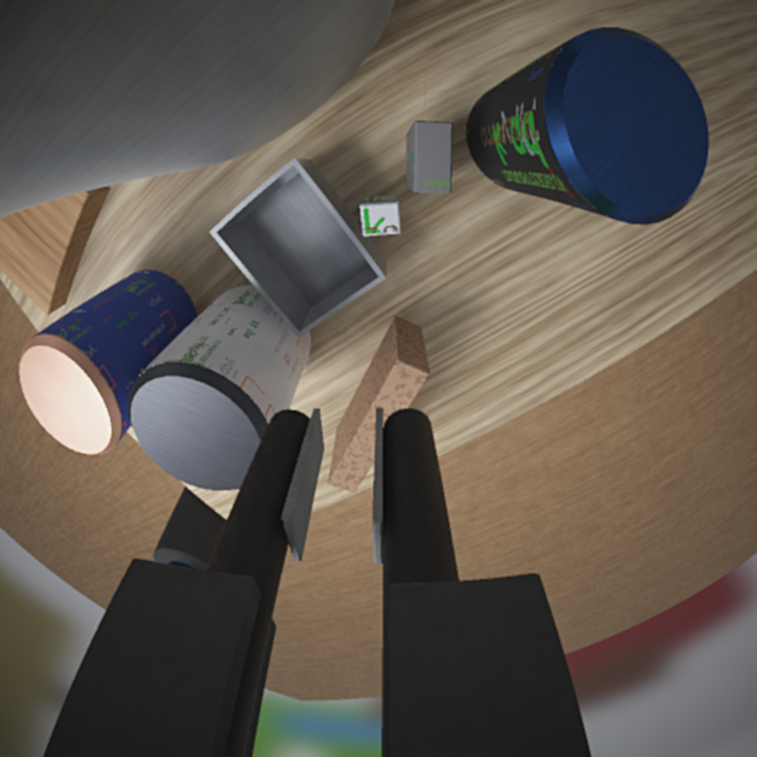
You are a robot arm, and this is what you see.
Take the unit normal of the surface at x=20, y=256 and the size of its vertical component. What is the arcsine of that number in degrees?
90
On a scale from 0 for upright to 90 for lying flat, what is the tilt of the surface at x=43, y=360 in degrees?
90
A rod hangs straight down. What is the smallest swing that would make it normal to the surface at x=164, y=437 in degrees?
0
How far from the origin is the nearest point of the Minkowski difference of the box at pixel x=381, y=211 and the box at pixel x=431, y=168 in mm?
8
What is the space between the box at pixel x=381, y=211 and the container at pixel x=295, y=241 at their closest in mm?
5
